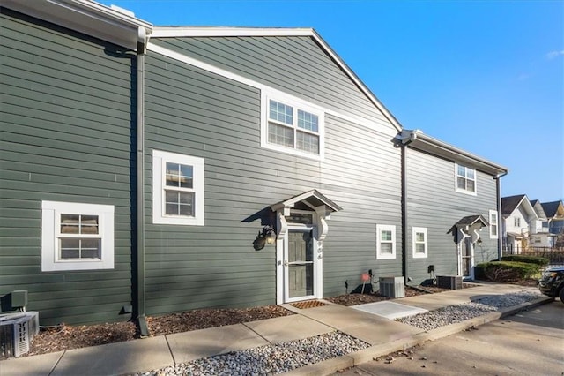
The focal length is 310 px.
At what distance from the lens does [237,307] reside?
23.0 ft

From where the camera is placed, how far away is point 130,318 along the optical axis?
5746 millimetres

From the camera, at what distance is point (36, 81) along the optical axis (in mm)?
5242

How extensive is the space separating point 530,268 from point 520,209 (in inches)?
1108

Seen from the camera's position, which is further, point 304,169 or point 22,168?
point 304,169

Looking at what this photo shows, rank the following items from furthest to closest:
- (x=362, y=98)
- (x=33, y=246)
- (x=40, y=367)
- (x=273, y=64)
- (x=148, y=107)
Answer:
1. (x=362, y=98)
2. (x=273, y=64)
3. (x=148, y=107)
4. (x=33, y=246)
5. (x=40, y=367)

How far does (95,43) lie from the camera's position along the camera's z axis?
584cm

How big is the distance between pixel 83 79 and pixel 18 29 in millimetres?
1126

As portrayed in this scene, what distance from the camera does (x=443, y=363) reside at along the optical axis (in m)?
4.54

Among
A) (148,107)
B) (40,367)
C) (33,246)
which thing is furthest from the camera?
(148,107)

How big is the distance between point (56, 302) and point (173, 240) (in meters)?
2.07

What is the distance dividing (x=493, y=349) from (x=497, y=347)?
196 mm

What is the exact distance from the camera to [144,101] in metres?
6.22

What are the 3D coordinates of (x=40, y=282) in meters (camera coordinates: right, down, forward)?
(-3.92, 1.52, 5.07)

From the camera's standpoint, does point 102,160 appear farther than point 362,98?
No

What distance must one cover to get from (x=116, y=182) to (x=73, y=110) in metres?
1.42

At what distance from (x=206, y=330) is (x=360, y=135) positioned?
23.7ft

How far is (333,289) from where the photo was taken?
8.79 meters

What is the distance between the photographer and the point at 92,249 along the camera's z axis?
18.2 ft

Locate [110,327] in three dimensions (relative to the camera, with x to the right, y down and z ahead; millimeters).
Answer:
(-2929, 2386, 5344)

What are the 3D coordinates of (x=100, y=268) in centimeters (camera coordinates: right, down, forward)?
(-322, 143, 553)

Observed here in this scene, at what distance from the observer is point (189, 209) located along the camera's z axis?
21.6ft

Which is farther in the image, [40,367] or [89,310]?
[89,310]
